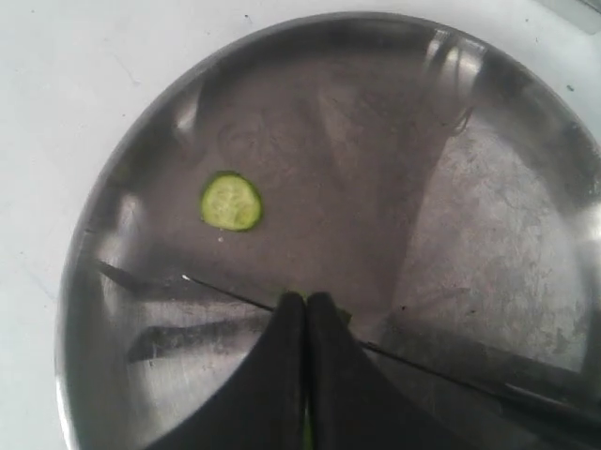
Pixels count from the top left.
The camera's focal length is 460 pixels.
Between the cut round slice @ (232, 201) and pixel (509, 219), the distance is 5.4 inches.
Weighing pixel (392, 36) against pixel (333, 329) for camera distance, the nearer is pixel (333, 329).
The depth of the plate @ (451, 187) is 9.0 inches.
The z-distance from the camera to the cut round slice @ (232, 201) is 7.7 inches.
